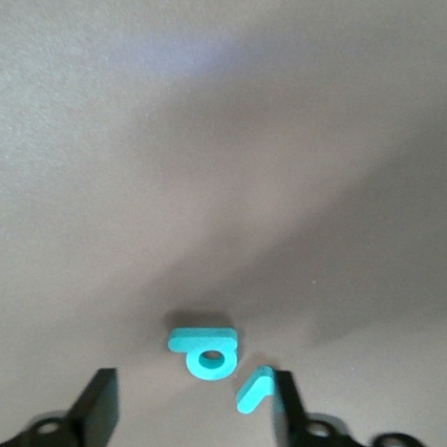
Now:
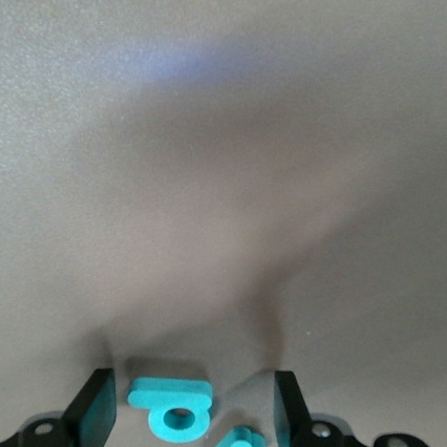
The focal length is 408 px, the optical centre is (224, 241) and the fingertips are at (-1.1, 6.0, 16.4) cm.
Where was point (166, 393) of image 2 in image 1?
[199, 338]
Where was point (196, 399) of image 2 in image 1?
[225, 342]
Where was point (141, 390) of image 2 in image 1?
[178, 337]
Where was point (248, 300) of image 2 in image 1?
[263, 259]
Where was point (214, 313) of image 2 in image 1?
[235, 270]
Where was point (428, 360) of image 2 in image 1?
[426, 304]
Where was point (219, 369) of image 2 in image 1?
[242, 318]
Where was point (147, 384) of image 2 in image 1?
[183, 332]
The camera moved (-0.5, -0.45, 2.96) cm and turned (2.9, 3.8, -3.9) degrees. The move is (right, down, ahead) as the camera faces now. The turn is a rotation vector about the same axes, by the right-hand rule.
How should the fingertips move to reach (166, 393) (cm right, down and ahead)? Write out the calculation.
Same point in image 1: (199, 338)
Lens distortion: small
Corrected for the turn = (199, 338) rotated by (-2.9, -3.8, 3.9) degrees = (164, 358)
Shift in y = 358 - 393 = -35 px
Pixels from centre = 358 - 241 = 117 px
Depth = (focal length * move down - pixels from centre * move ahead) / shift = (408 * (-0.45) - 117 * 2.96) / (-35) = (-183.6 - 346.32) / (-35) = -529.92 / (-35) = 15.1 cm
Right of the camera = (x - centre x) * depth / focal length = (166 - 224) * 15.1 / 408 = -2.1 cm
Down from the camera = (y - centre y) * depth / focal length = (393 - 241) * 15.1 / 408 = 5.6 cm
Offset = (right, down, depth) - fingertips = (-2.1, 5.6, 15.1) - (-1.1, 6.0, 16.4) = (-1.0, -0.4, -1.3) cm
Would closing now pinch that exact spot? yes
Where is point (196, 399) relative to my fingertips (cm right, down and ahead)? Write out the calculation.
Same point in image 1: (225, 342)
Lens distortion: small
Corrected for the turn = (225, 342) rotated by (-2.9, -3.8, 3.9) degrees = (190, 363)
Shift in y = 363 - 399 = -36 px
Pixels from centre = 363 - 241 = 122 px
Depth = (focal length * move down - pixels from centre * move ahead) / shift = (408 * (-0.45) - 122 * 2.96) / (-36) = (-183.6 - 361.12) / (-36) = -544.72 / (-36) = 15.1 cm
Right of the camera = (x - centre x) * depth / focal length = (196 - 224) * 15.1 / 408 = -1.0 cm
Down from the camera = (y - centre y) * depth / focal length = (399 - 241) * 15.1 / 408 = 5.8 cm
Offset = (right, down, depth) - fingertips = (-1.0, 5.8, 15.1) - (-1.1, 6.0, 16.4) = (0.1, -0.2, -1.3) cm
Would closing now pinch that exact spot? yes
